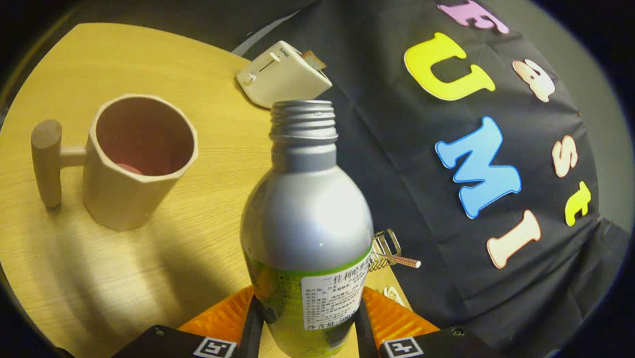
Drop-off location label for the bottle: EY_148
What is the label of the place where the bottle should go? The bottle should go to EY_148.
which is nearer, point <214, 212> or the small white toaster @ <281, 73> Point <214, 212>.
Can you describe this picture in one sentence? A gripper with orange fingers holds an open silver bottle over a light wooden table with a beige mug and a small cream toaster-like object, beside a black cloth decorated with colourful letters.
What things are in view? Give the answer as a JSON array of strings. ["silver bottle", "beige mug", "small cream toaster-like object", "wooden table", "black cloth", "colourful letters", "metal coil-like object", "gripper fingers"]
